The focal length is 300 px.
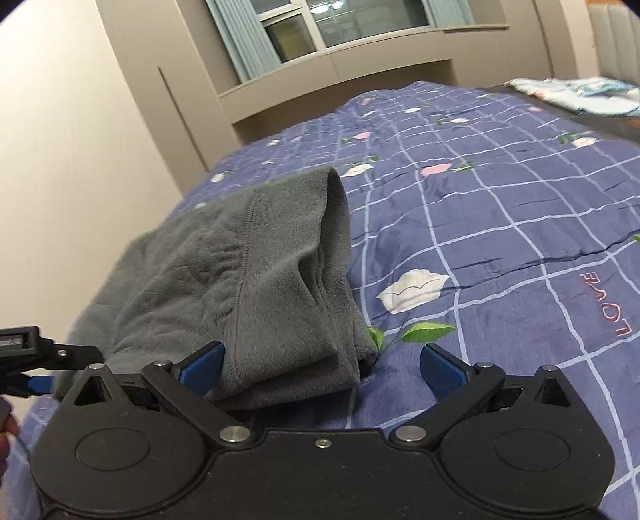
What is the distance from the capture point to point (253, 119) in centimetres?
172.3

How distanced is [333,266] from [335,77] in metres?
1.655

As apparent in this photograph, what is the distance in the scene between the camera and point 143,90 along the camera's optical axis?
139.0 centimetres

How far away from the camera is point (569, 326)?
0.126 meters

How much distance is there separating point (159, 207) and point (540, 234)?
1.915 metres

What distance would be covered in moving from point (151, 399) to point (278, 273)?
3.80 inches

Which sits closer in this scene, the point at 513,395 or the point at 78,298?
the point at 513,395

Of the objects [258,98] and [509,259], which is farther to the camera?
[258,98]

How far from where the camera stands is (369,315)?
8.34 inches

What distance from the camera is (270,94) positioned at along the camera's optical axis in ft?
4.855

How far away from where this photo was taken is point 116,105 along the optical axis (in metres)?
1.278

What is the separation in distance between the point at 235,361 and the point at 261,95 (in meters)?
1.758

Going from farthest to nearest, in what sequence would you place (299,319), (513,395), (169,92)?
1. (169,92)
2. (299,319)
3. (513,395)

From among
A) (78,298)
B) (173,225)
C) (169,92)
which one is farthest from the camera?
(169,92)

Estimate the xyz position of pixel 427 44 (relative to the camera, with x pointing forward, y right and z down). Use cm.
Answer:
(123.6, 58.1, -130.1)

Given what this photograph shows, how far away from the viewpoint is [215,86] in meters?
1.455

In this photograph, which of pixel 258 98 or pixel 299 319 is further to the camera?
pixel 258 98

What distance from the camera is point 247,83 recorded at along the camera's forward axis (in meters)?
1.434

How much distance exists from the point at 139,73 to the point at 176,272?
2019mm

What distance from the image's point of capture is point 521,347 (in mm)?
132

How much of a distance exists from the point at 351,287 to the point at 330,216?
71 mm

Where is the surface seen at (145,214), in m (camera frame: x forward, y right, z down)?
(1.503, -1.047, -0.358)

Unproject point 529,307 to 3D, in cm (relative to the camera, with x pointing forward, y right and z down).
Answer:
(14.9, 12.3, 1.9)
